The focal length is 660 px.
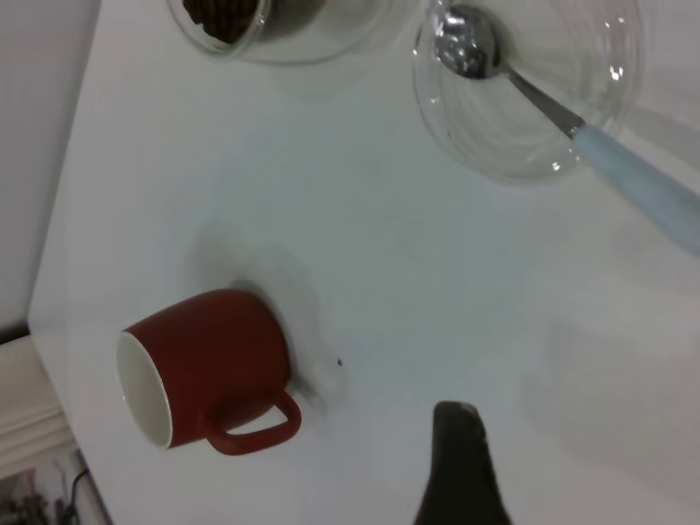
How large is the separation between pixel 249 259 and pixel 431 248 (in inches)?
6.54

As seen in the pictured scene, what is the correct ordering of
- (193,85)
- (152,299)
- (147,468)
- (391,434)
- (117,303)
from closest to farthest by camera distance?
1. (391,434)
2. (193,85)
3. (152,299)
4. (117,303)
5. (147,468)

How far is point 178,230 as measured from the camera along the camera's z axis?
51.5 cm

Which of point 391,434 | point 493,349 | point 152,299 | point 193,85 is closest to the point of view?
point 493,349

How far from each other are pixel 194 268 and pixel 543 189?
0.317 metres

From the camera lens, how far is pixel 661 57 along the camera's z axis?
0.721 ft

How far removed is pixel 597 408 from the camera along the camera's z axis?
27.3 cm

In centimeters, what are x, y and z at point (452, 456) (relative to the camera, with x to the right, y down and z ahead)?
(1.6, 2.9, 10.2)

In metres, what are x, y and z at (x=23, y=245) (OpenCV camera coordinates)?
(-0.377, -0.028, 0.788)

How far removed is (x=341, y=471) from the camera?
1.421 ft

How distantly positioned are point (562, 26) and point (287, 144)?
18.0 centimetres

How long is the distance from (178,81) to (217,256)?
12.3 centimetres

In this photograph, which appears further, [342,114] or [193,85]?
[193,85]

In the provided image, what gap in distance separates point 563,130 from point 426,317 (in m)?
0.120

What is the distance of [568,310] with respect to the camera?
271mm

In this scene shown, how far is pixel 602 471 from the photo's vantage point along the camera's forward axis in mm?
280

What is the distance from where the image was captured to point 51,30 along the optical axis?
527 mm

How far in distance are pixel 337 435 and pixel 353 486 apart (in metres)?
0.034

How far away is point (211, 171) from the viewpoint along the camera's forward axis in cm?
45.4

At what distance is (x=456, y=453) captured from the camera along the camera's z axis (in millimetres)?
103

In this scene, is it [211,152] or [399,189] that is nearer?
[399,189]

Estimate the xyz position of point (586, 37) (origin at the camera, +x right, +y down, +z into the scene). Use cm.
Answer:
(8.5, -8.2, 23.7)

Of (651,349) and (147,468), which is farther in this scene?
(147,468)
